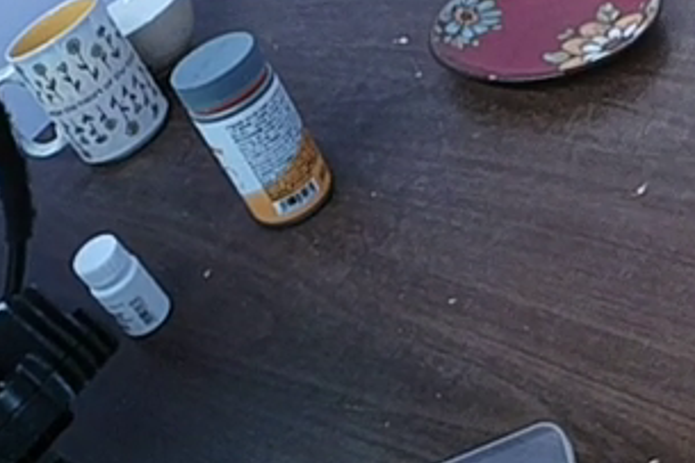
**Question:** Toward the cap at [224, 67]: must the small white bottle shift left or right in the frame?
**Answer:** right

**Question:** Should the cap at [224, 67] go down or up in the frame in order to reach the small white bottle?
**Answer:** down

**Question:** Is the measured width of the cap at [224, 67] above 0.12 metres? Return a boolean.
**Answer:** false

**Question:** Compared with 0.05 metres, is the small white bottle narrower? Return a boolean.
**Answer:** true

